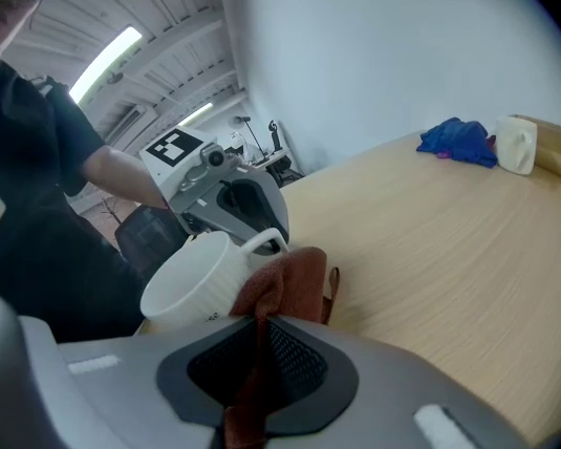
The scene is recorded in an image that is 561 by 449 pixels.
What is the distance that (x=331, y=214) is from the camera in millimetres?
265

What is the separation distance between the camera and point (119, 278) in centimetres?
21.2

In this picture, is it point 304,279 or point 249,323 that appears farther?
point 304,279

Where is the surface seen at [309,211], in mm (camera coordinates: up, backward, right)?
(25, -305, 57)

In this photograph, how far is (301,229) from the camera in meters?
0.27

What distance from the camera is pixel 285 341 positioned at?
7.8 centimetres

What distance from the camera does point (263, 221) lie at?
0.550ft

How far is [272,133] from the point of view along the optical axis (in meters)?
2.81

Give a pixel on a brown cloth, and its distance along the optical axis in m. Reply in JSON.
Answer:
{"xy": [285, 278], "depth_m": 0.116}

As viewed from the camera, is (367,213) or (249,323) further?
(367,213)

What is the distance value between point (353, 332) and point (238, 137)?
180.4 cm

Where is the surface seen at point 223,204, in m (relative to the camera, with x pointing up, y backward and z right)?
(0.022, -0.159, -0.059)

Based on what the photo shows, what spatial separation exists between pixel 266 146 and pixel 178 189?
3.88 metres

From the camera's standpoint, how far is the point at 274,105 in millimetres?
2256

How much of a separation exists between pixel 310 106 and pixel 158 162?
1615 millimetres

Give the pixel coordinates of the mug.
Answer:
[198, 282]

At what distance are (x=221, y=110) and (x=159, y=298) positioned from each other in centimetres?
525.9

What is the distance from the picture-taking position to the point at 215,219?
0.486ft

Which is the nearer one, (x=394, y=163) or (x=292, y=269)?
(x=292, y=269)
